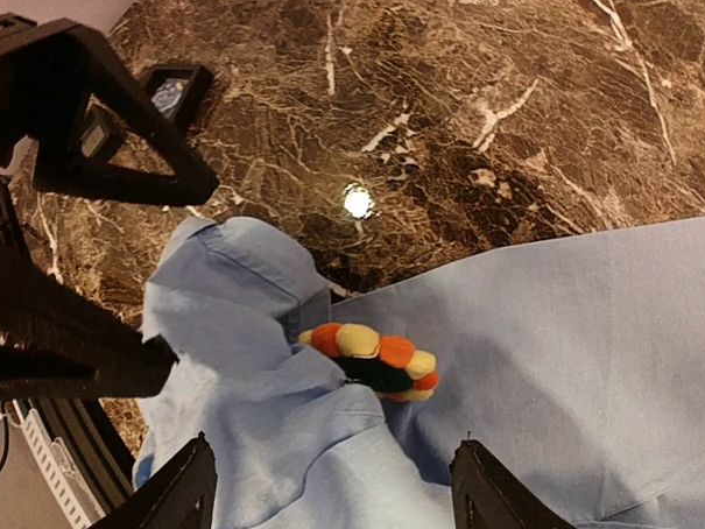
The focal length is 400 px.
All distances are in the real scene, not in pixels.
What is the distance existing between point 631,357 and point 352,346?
0.519 feet

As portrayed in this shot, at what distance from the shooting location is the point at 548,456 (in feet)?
0.60

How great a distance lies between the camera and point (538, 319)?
0.20m

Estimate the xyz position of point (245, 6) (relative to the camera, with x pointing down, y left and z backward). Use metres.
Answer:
(-0.247, 0.100, -0.317)

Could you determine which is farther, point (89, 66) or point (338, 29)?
point (338, 29)

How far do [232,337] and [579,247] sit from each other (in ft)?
0.61

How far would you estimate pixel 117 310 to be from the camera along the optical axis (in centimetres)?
29.4

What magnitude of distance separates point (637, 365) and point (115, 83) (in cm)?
27.3

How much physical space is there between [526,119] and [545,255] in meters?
0.09

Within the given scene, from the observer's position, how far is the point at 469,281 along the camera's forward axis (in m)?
0.21

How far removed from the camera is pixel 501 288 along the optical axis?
210 millimetres

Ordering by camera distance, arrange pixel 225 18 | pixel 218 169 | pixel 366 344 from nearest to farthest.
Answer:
pixel 366 344 → pixel 218 169 → pixel 225 18

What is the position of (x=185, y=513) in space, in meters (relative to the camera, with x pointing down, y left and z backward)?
(0.056, 0.037, -0.072)

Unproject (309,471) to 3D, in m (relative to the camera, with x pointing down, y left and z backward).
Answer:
(0.076, 0.015, -0.133)

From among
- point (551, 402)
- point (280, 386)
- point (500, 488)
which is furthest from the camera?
point (551, 402)

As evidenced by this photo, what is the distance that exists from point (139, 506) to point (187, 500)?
1.6 cm

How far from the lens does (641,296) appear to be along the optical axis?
18.7cm

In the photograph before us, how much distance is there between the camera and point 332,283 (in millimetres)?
245

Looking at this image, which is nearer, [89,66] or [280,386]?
[89,66]

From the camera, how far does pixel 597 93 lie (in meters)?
0.21

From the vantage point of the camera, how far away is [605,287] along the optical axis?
0.637 feet

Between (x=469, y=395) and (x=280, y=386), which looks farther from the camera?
(x=469, y=395)

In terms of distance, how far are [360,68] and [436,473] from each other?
26.8 cm
